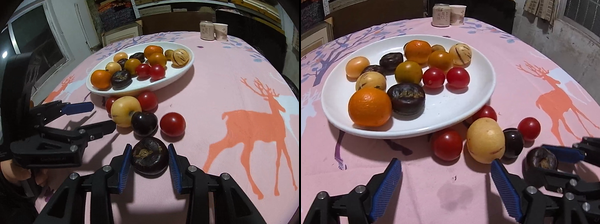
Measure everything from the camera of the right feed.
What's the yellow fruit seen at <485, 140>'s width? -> 1.3 inches.
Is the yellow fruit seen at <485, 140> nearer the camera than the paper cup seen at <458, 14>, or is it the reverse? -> The yellow fruit.
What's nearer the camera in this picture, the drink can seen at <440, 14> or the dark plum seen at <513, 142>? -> The dark plum.
